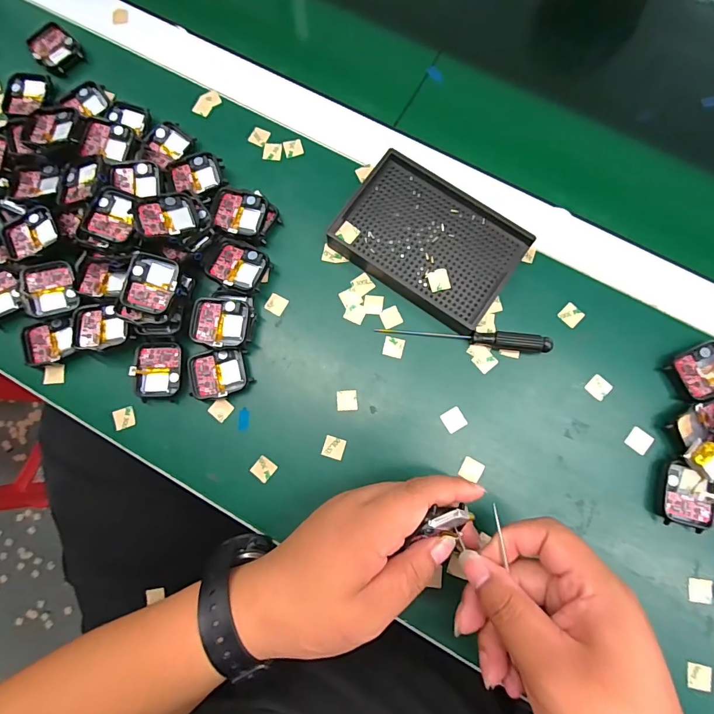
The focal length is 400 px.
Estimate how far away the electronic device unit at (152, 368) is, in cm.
31.3
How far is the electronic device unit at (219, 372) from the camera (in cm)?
31.2
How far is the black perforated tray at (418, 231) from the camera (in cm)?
32.2
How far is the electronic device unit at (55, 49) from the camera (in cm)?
36.7
